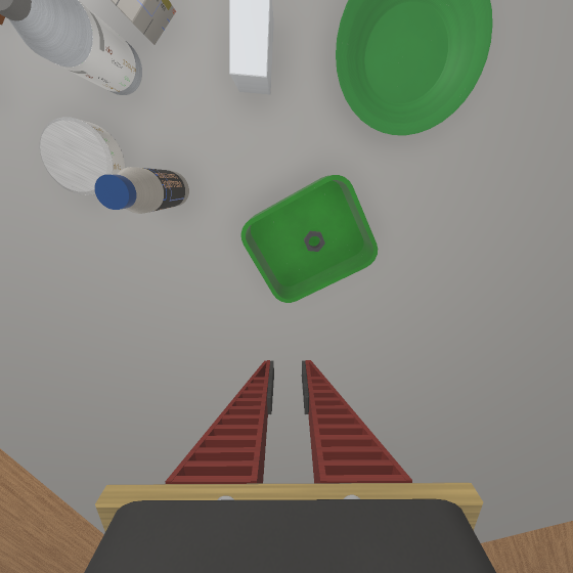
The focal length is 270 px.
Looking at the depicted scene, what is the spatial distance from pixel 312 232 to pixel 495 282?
0.294 metres

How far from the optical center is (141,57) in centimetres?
31.4

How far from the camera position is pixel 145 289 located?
1.376 feet

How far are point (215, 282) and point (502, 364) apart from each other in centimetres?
50.5

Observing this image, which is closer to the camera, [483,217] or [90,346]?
[483,217]

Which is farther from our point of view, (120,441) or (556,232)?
(120,441)

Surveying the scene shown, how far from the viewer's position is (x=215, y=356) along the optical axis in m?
0.464

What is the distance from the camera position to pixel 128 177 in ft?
0.831

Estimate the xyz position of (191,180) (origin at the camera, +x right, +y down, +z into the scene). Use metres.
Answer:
(-0.127, -0.142, 0.362)

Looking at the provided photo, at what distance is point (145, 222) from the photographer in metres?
0.383

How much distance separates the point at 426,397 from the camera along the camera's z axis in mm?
494

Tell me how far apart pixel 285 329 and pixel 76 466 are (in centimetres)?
54.6

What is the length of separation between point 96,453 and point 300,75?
0.751 metres

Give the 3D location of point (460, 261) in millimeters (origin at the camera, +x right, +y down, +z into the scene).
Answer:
(258, -37, 401)

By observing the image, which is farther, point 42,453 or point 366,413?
point 42,453

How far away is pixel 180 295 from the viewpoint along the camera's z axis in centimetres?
42.3

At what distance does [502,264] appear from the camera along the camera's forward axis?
402mm
